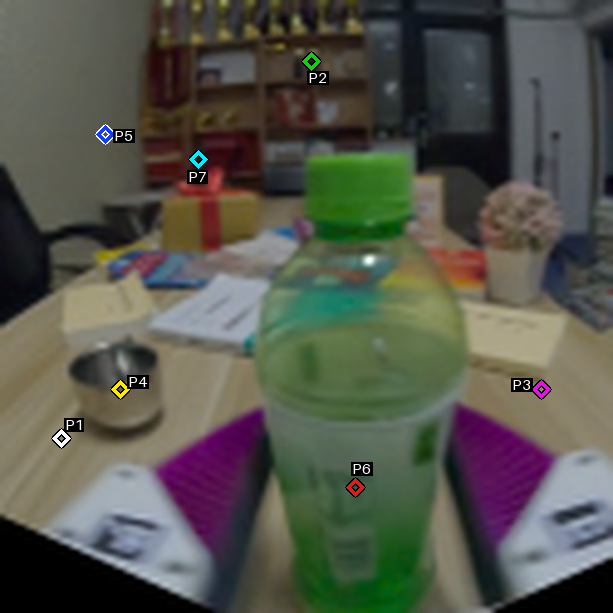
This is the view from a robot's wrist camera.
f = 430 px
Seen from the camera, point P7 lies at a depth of 9.9 feet.
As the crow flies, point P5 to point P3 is 9.4 feet.
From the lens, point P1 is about 1.0 feet away.
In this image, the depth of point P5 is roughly 8.0 feet.
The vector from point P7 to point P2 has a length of 3.7 feet.
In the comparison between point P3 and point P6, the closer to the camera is point P6.
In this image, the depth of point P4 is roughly 1.0 feet.
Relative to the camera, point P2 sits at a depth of 9.1 feet.
